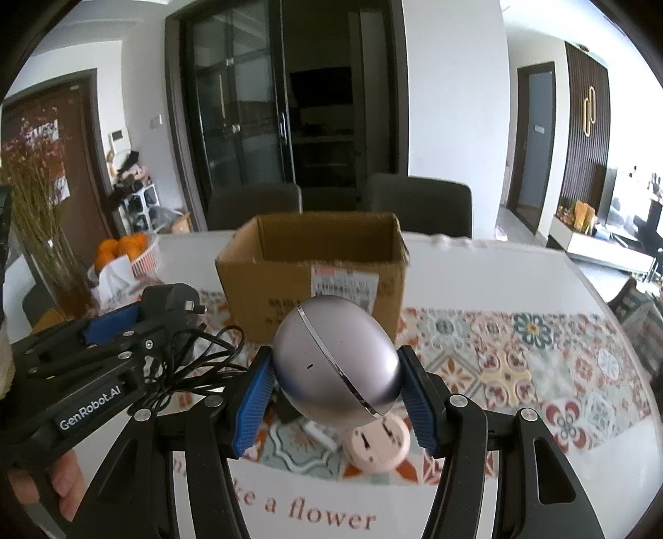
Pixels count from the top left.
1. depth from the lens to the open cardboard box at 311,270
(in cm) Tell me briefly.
28.5 cm.
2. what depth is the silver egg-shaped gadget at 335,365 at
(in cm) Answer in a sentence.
The camera is 9.5 cm from the silver egg-shaped gadget at 335,365.
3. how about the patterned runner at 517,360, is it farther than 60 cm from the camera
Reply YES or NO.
NO
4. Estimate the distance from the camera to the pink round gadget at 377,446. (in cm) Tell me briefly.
Estimated at 22.4 cm.
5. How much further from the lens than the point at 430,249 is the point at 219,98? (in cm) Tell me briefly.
That's about 66.5 cm.
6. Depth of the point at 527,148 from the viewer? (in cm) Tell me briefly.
The camera is 243.5 cm from the point at 527,148.
